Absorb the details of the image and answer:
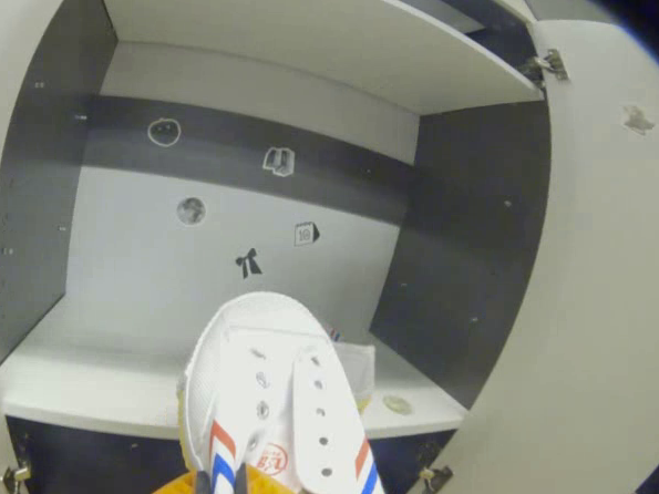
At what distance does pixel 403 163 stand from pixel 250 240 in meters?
0.309

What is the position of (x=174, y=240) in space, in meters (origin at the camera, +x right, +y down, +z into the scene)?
(-0.214, -0.013, 0.459)

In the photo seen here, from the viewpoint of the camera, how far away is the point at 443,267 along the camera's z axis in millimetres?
518

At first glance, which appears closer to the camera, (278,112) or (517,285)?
(517,285)

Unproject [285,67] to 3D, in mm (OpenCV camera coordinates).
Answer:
(-44, -322, 490)

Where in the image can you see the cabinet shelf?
(88, 386)

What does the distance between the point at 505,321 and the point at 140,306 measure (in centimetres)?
49.6

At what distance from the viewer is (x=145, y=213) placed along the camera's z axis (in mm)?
436

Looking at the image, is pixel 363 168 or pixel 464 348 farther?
pixel 363 168

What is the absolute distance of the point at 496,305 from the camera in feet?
1.338

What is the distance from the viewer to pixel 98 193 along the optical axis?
40.2cm

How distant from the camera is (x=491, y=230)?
0.446 meters

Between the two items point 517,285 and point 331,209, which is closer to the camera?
point 517,285

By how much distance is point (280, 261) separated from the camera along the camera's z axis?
1.746ft

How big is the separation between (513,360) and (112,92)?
641 mm

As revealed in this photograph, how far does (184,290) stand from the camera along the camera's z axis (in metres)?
0.475

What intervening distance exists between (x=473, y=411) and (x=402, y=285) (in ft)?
0.873

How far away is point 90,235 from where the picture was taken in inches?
15.97
